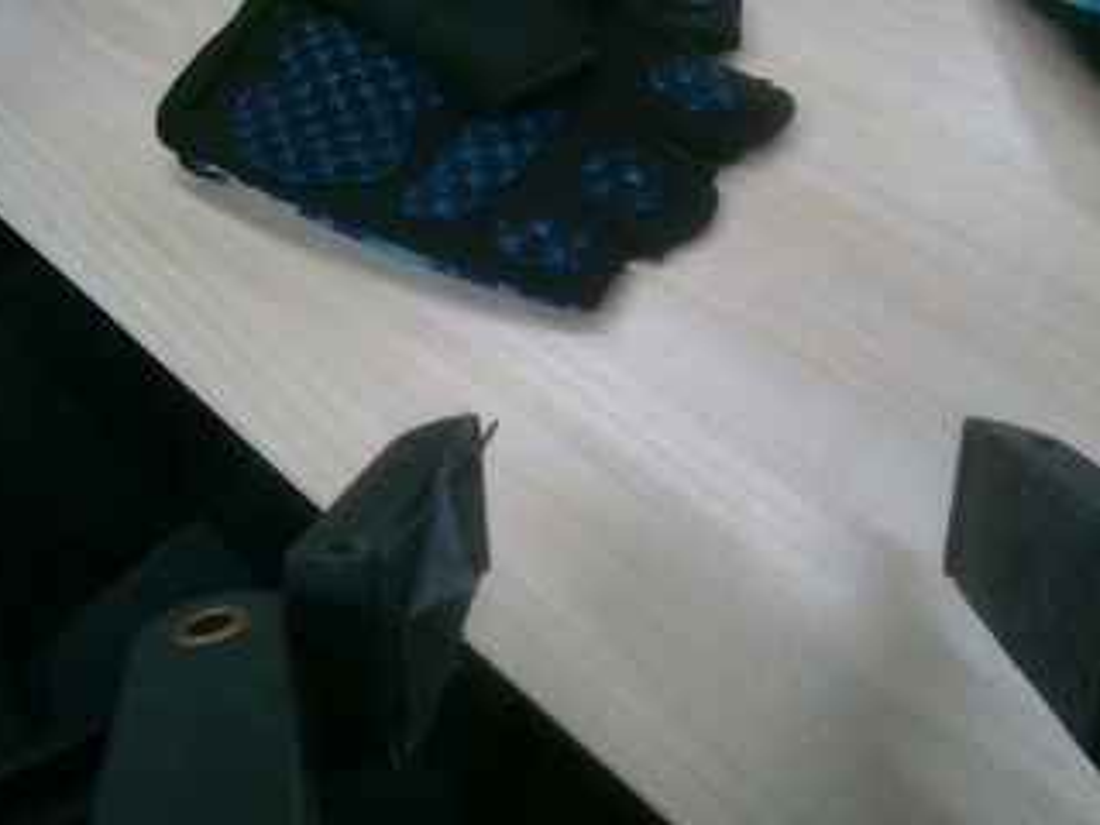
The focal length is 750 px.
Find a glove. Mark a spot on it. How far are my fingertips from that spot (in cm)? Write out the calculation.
Where the fingertips would meet: at (707, 455), depth ≈ 11.2 cm
Glove: at (541, 190), depth ≈ 14.8 cm
Ahead = object depth - fingertip depth = 14.8 - 11.2 = 3.6 cm
Right of the fingertips ≈ -3.0 cm
Down from the fingertips ≈ -5.0 cm
Distance = √(ahead² + right² + down²) = √(3.6² + (-3.0)² + (-5.0)²) = 6.9 cm
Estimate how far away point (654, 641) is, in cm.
11.8
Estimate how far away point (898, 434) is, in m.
0.128
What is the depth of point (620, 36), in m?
0.157
